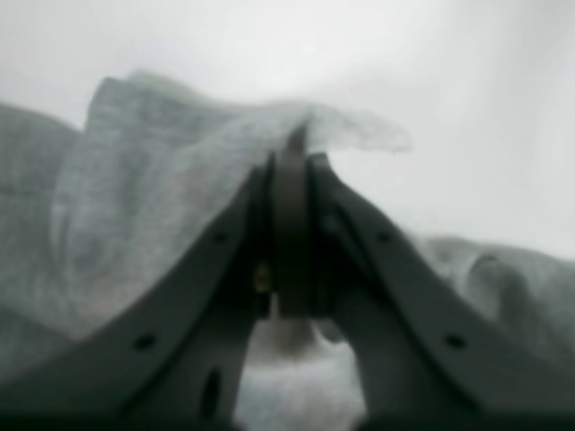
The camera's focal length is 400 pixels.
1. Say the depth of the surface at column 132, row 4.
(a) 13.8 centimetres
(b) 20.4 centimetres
b
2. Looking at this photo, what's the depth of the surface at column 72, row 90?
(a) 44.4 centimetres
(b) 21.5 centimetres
b
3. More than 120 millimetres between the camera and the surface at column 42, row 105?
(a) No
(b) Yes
b
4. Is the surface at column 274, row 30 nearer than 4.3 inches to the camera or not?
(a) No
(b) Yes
a
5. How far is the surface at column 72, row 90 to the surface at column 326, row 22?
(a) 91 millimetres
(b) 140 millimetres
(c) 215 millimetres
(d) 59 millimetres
b
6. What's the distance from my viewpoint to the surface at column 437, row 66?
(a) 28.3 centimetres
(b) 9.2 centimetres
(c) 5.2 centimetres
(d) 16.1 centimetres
d
